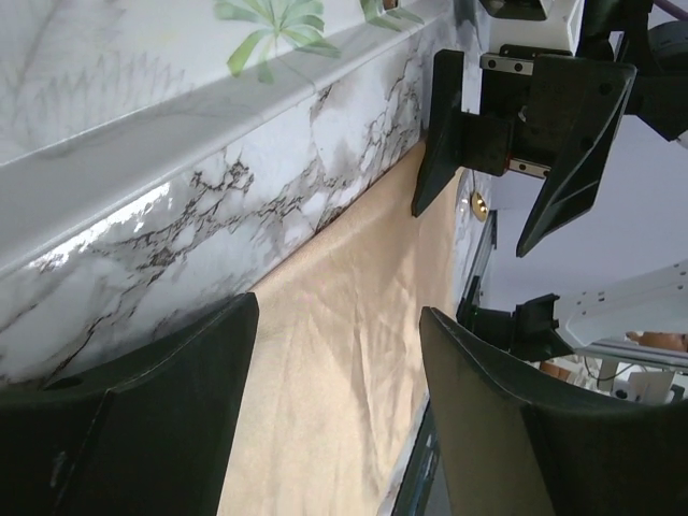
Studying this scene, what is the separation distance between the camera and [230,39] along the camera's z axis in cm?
12.4

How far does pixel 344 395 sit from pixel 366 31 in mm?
195

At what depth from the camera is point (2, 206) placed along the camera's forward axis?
0.236 ft

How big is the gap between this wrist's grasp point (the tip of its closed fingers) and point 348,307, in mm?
92

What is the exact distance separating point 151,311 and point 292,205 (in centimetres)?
7.8

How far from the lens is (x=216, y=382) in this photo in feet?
0.412

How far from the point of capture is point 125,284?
0.108 meters

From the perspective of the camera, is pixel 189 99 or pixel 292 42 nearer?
pixel 189 99

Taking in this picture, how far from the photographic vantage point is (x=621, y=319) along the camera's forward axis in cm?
51.5

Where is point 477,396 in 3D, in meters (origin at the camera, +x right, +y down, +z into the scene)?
(0.027, 0.027, 0.085)

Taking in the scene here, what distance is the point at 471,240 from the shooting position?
2.110 ft

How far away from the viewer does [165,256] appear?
11.9 centimetres

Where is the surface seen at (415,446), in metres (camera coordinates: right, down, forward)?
(0.074, 0.197, 0.450)

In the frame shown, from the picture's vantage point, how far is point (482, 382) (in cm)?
8.2

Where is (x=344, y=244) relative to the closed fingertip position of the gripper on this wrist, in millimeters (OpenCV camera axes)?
(5, -29, 78)

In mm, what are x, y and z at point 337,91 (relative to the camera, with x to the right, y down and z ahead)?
(-5, -82, 202)

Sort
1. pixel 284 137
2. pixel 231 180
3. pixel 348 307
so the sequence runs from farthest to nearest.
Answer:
pixel 348 307, pixel 284 137, pixel 231 180

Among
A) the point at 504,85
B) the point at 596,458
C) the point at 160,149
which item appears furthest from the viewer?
the point at 504,85

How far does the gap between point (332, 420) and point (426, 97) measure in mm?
257

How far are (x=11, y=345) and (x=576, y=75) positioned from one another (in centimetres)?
31.4

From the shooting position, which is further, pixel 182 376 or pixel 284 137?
pixel 284 137

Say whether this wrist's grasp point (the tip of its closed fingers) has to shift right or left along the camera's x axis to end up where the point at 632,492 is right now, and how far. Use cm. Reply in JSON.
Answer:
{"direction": "right", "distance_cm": 3.7}

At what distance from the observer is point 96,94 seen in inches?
3.53

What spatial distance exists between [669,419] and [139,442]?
0.084m

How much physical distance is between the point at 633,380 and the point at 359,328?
96.2 cm

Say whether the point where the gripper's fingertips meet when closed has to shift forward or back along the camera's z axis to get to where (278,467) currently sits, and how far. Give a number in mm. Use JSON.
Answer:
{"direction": "forward", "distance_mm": 38}

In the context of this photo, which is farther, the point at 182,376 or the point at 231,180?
the point at 231,180
